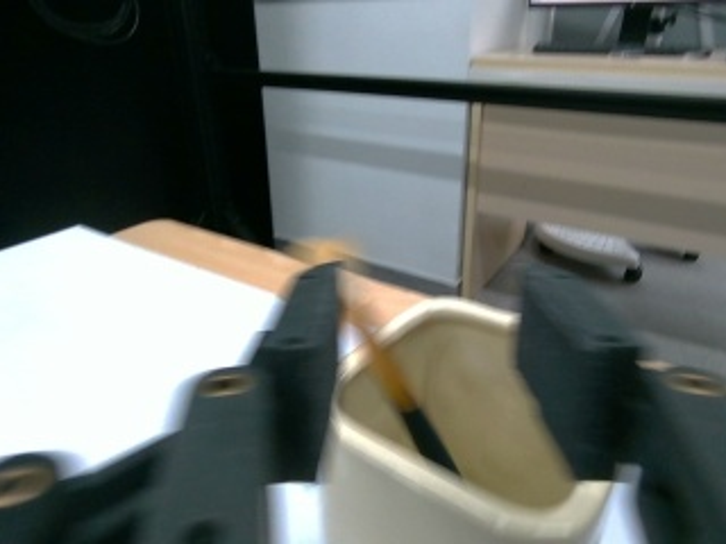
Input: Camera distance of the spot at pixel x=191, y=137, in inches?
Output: roughly 58.9 in
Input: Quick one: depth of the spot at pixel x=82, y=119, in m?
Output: roughly 1.316 m
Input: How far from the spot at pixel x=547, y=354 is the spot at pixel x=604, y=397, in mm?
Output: roughly 14 mm
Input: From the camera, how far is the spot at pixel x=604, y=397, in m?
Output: roughly 0.072 m
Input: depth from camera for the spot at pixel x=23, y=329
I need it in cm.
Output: roughly 38.0 cm
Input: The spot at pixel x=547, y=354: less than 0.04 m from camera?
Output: nope
